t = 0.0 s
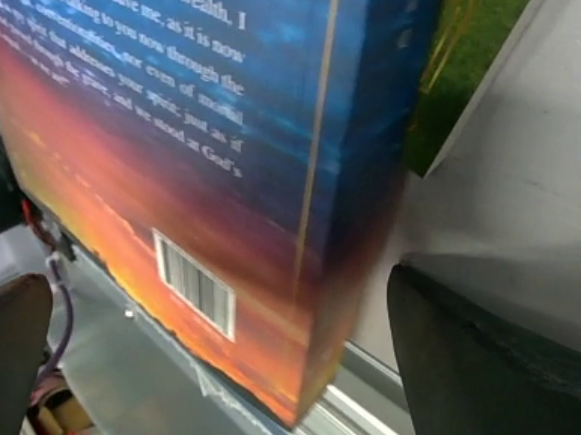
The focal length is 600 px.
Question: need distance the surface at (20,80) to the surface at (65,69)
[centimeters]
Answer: 3.6 cm.

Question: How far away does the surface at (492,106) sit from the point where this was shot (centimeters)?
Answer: 11.1 cm.

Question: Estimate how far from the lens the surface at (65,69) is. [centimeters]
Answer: 14.7 cm.

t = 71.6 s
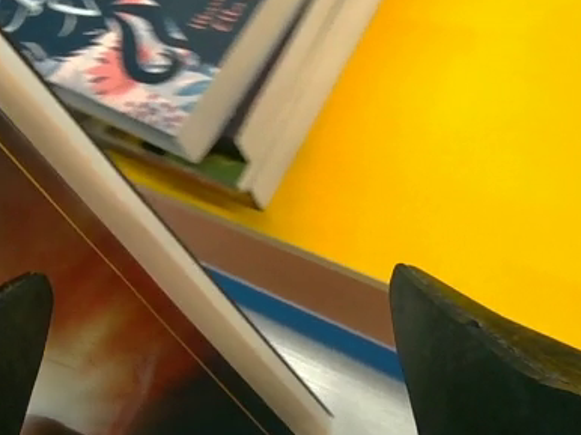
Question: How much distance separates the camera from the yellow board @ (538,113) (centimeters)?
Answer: 26.3 cm.

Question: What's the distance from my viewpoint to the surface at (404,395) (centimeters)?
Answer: 49.0 cm.

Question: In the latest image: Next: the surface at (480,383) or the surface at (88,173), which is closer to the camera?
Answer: The surface at (480,383).

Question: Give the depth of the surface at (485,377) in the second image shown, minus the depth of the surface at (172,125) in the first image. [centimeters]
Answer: -3.0 cm.

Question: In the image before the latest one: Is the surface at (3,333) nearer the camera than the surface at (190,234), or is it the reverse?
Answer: The surface at (3,333).

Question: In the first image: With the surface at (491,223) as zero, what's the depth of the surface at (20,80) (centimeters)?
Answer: 4.9 cm.

